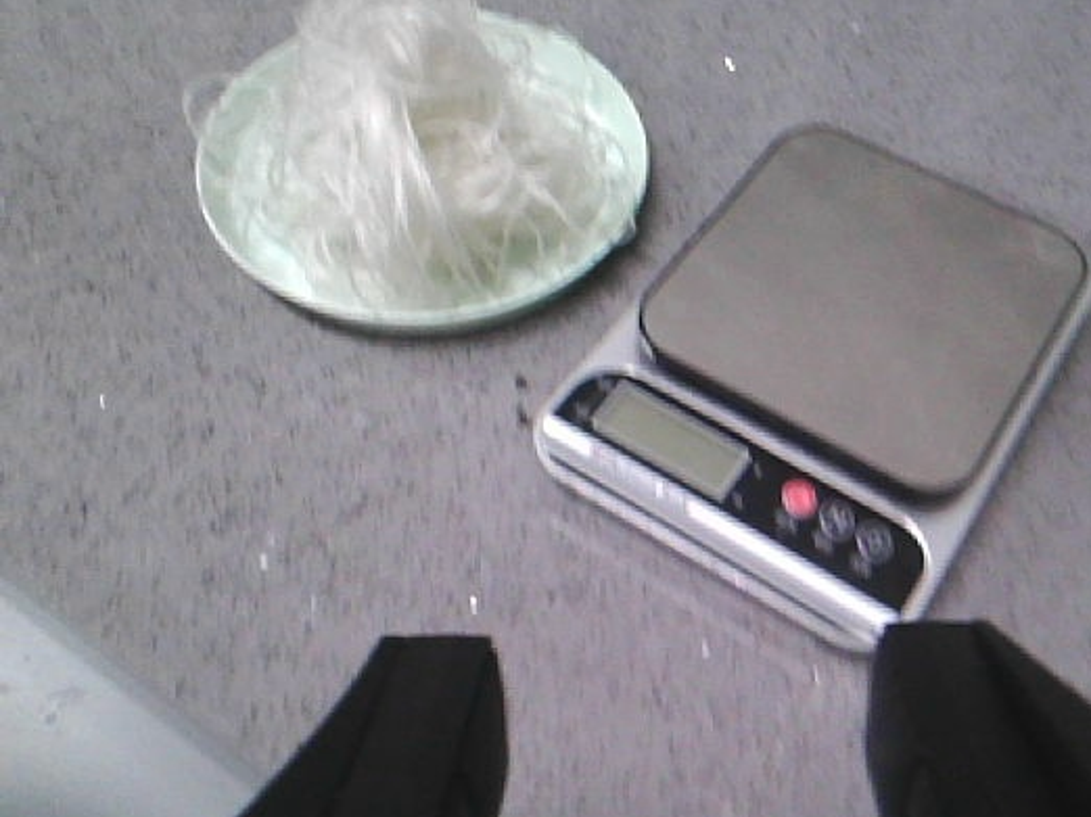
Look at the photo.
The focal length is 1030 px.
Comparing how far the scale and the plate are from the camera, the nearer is the scale.
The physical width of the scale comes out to 142 mm.
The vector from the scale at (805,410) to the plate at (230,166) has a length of 258 mm.
